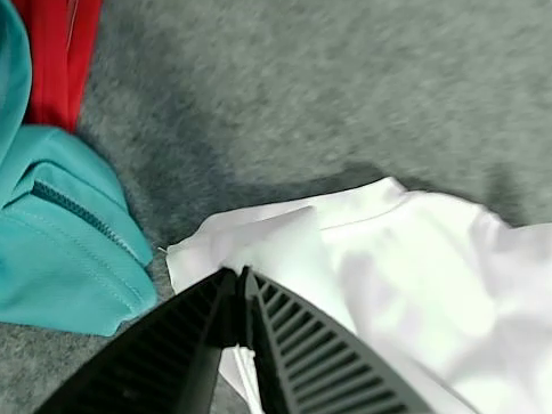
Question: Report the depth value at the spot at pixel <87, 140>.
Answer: approx. 0.240 m

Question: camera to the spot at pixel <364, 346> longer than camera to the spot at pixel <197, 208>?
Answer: nope

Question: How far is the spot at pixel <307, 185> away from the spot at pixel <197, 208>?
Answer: approx. 0.060 m

